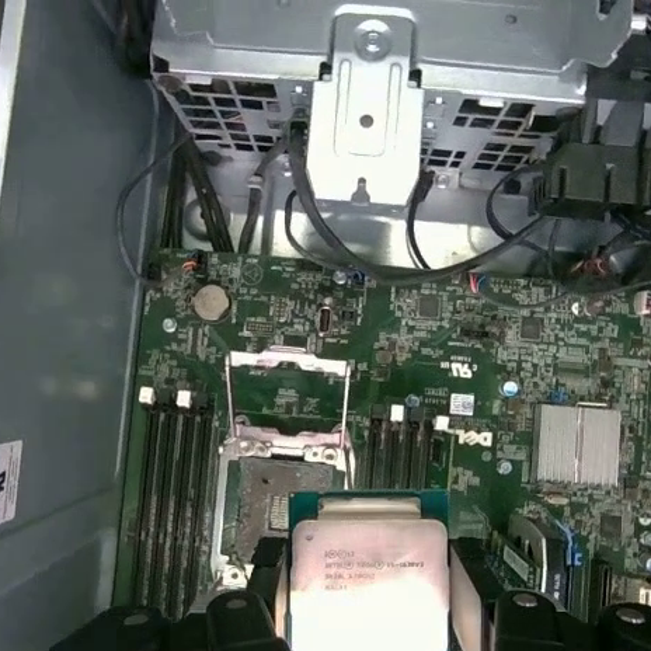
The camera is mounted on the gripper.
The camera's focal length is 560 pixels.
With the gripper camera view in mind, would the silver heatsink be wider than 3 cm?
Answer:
Yes
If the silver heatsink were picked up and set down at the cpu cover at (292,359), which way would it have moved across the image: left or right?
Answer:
Left
